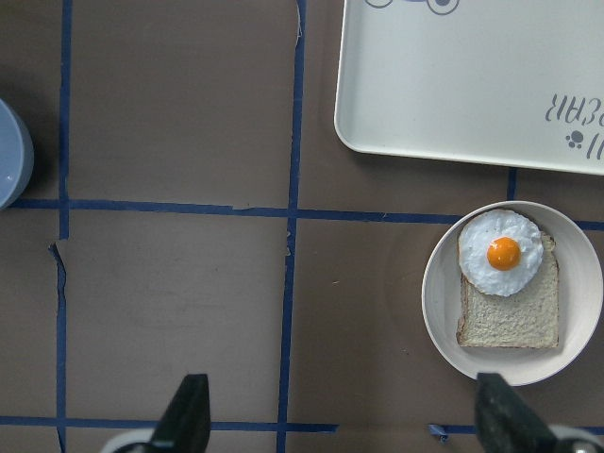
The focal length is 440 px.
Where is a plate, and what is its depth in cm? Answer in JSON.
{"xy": [523, 367], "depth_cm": 47.9}
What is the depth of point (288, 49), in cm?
46.1
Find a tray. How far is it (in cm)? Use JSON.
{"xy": [485, 80], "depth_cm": 47.2}
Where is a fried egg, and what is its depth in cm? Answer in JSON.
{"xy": [500, 241], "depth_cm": 45.2}
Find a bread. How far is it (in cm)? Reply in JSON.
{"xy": [521, 320], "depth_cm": 47.1}
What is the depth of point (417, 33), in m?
0.47
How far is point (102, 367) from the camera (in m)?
0.47
